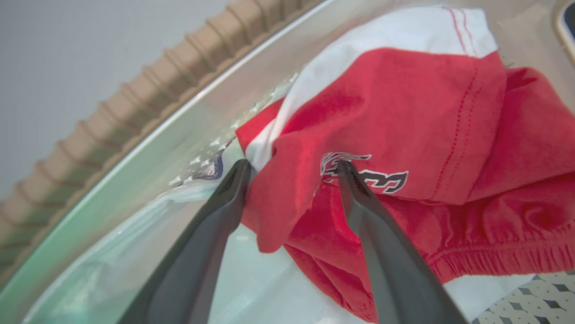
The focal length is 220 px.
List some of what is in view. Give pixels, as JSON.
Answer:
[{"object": "clothing", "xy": [382, 112]}]

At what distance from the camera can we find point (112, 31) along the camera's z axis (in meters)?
0.20

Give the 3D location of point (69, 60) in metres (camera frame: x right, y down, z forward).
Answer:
(-0.208, -0.104, 0.195)

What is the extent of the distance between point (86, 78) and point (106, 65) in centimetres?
2.2

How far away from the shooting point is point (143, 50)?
0.21m

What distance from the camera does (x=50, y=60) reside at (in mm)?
192

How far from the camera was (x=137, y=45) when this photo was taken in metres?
0.21

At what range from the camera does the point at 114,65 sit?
0.20 meters

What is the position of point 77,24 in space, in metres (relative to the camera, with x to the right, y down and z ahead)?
(-0.204, -0.141, 0.197)

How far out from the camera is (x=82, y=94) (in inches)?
7.76

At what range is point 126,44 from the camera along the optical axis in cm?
20.6

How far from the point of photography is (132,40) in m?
0.21
